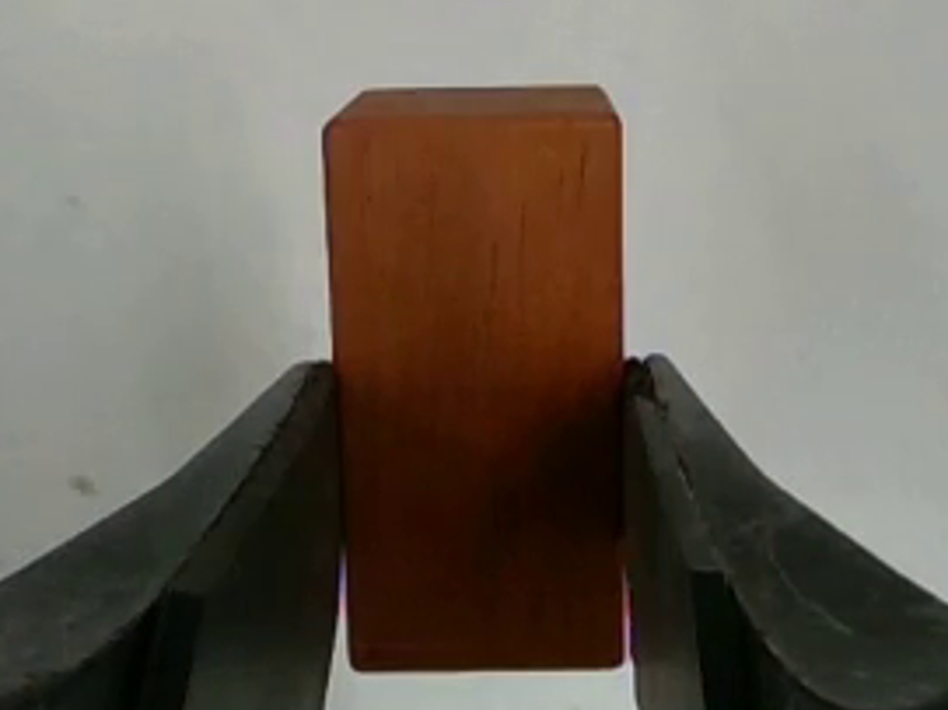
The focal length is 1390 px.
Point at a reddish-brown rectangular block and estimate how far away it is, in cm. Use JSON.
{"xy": [477, 372], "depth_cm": 14.1}
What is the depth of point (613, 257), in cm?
13.9
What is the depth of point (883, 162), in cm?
35.9
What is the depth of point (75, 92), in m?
0.351
